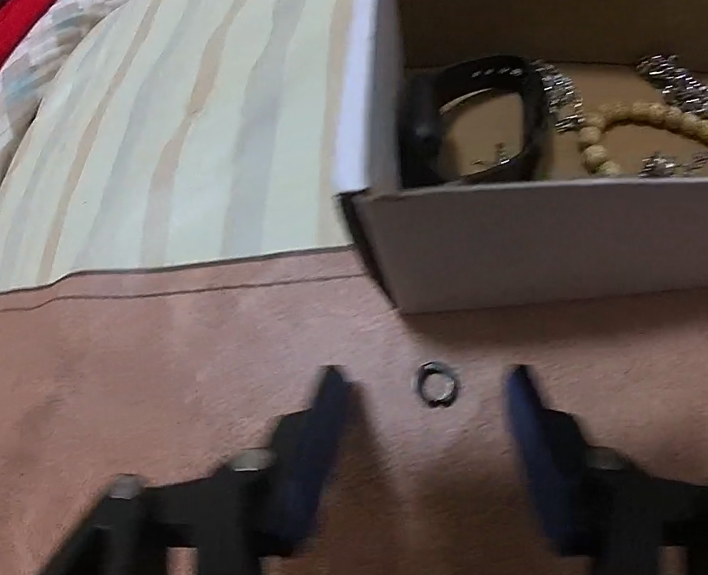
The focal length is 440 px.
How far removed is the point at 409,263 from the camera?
3.98 inches

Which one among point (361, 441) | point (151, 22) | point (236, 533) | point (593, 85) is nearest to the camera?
point (236, 533)

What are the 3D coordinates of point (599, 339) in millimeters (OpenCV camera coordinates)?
(76, 17, 121)

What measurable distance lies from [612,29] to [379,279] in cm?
15.2

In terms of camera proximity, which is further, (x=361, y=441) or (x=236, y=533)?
(x=361, y=441)

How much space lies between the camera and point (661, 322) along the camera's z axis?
0.385 feet

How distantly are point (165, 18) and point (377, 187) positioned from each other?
283 mm

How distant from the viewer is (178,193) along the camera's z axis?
180mm

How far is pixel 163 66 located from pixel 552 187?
9.79 inches

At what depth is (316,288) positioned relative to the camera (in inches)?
5.86

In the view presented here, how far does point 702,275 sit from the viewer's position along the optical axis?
105mm

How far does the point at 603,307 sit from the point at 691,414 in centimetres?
4.8

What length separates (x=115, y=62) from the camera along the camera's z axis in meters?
0.246

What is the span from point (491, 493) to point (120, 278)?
0.535 ft

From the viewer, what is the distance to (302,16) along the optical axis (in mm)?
213

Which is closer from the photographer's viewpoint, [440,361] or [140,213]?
[440,361]

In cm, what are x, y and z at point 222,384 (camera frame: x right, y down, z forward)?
(-4.6, 3.3, 14.4)

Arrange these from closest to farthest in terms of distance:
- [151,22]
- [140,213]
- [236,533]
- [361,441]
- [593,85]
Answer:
[236,533], [361,441], [593,85], [140,213], [151,22]

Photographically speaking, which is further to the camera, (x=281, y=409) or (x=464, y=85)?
(x=464, y=85)

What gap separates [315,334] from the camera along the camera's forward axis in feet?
0.469

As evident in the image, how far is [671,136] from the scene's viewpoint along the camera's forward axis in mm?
139

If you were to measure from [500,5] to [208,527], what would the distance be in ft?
0.625

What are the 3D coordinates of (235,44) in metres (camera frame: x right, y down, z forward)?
(-0.072, -0.135, 0.216)
